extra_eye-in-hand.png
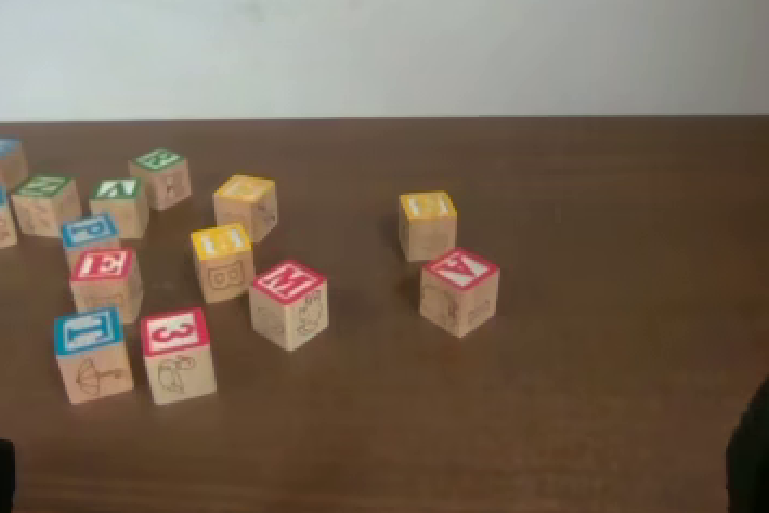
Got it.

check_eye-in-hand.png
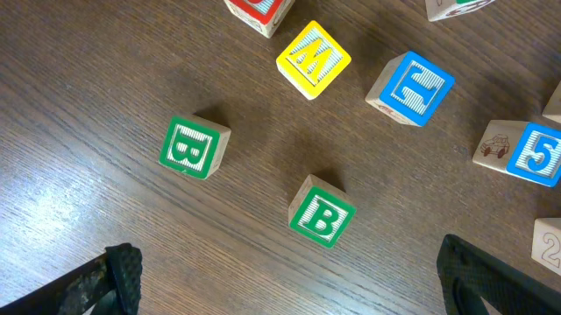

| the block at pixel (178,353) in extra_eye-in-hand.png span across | 3.0 cm |
